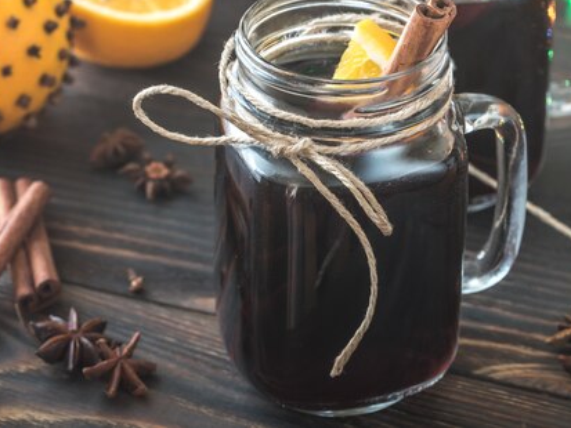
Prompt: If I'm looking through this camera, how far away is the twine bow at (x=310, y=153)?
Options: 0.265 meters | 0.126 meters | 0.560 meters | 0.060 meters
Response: 0.560 meters

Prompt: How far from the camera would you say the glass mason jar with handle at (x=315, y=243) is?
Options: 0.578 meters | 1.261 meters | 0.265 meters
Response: 0.578 meters

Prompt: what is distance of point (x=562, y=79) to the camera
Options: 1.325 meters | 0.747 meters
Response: 0.747 meters

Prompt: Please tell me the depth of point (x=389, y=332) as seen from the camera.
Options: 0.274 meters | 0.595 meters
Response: 0.595 meters

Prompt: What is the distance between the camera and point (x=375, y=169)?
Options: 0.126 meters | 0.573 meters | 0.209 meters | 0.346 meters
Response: 0.573 meters

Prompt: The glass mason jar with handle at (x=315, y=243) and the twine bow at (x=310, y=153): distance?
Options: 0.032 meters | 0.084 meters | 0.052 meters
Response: 0.032 meters

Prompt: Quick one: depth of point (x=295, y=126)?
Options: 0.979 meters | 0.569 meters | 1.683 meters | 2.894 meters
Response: 0.569 meters

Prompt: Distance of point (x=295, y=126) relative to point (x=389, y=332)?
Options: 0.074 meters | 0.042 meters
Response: 0.074 meters

